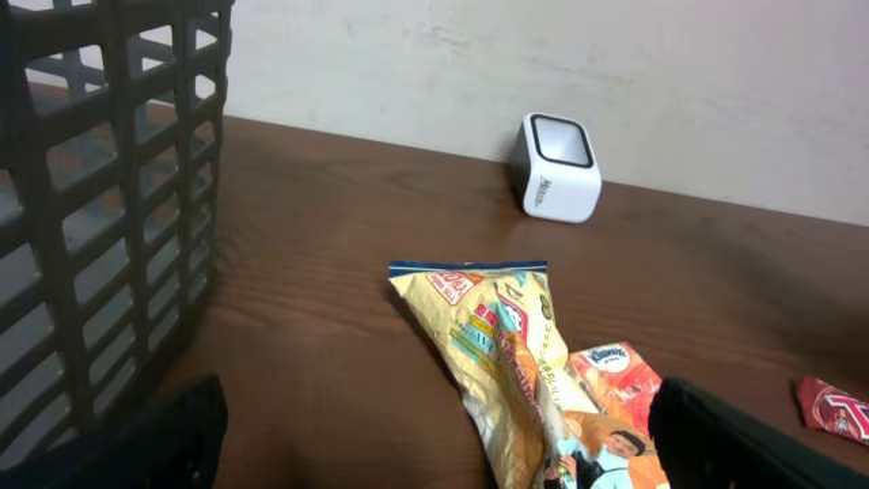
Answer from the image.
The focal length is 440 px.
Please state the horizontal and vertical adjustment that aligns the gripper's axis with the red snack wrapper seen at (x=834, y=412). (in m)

0.306 m to the right, then 0.192 m down.

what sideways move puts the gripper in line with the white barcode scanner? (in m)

0.129 m to the right.

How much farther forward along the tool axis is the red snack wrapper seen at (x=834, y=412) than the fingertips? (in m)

About 0.176 m.

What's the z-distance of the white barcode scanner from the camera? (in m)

About 0.495 m.

